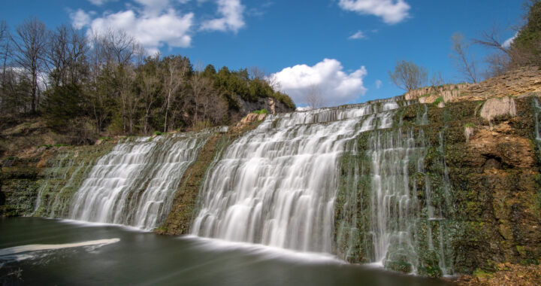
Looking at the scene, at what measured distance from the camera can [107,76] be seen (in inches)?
1248

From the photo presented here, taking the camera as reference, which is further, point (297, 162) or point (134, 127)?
point (134, 127)

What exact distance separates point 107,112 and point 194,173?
1002 inches

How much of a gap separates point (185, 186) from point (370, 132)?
7202mm

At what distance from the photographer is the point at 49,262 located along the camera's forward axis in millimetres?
7082

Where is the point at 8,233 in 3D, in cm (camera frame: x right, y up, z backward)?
(-1034, -357, -1079)

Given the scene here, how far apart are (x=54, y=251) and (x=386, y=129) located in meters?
10.4

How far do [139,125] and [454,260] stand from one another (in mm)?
31151

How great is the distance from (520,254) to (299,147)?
6142 millimetres

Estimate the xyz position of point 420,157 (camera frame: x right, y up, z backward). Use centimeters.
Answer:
(362, -35, -659)

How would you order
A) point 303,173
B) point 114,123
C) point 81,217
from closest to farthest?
point 303,173 → point 81,217 → point 114,123

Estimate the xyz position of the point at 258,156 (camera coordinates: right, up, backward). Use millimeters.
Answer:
(-452, -511, -10617)

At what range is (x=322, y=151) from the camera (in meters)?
8.81

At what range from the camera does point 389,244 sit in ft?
19.7

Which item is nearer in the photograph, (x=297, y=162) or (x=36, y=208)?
(x=297, y=162)

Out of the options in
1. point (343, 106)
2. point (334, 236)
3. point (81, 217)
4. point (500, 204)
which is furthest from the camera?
point (343, 106)

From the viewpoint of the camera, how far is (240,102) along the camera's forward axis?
4116cm

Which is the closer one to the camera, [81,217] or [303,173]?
[303,173]

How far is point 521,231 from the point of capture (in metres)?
4.96

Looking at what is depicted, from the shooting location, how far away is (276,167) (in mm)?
9156

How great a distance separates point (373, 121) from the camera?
10719 mm

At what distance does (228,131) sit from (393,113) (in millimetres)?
10095

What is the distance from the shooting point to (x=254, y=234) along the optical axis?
8.05 metres
